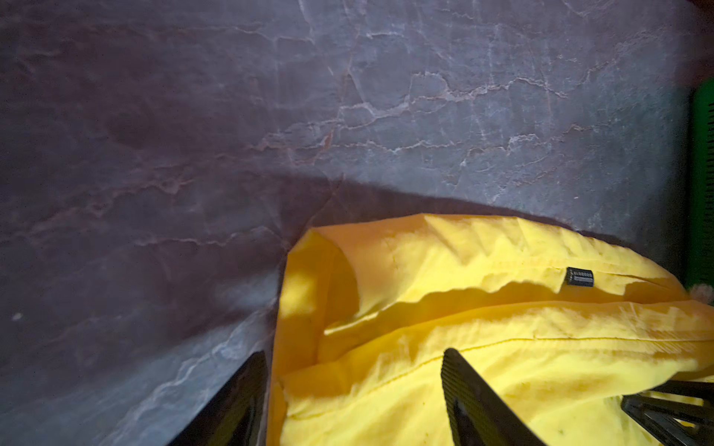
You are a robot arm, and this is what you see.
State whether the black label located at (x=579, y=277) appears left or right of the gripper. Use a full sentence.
Relative to my fingers, the black label located at (x=579, y=277) is on my right.
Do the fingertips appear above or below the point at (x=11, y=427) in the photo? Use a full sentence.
In the photo, the fingertips are above the point at (x=11, y=427).
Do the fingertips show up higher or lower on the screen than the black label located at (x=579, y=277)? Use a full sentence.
The fingertips are lower in the image.
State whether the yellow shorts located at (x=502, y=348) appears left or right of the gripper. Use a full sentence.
Relative to my fingers, the yellow shorts located at (x=502, y=348) are on my right.
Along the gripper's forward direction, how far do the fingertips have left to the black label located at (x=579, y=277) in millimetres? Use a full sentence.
The axial distance from the jaws to the black label located at (x=579, y=277) is 105 mm.
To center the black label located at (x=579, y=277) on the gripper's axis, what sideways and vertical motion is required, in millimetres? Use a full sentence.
To line the gripper up with the black label located at (x=579, y=277) in its own frame, it should move 191 mm to the right and 46 mm down.
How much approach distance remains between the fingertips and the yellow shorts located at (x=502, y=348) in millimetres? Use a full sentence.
Moving straight along its axis, the tool tip reaches the level of the yellow shorts located at (x=502, y=348) after 49 mm.
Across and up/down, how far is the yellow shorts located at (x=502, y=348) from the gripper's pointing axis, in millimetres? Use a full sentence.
To line the gripper up with the yellow shorts located at (x=502, y=348) in its own frame, it should move 98 mm to the right and 55 mm down.
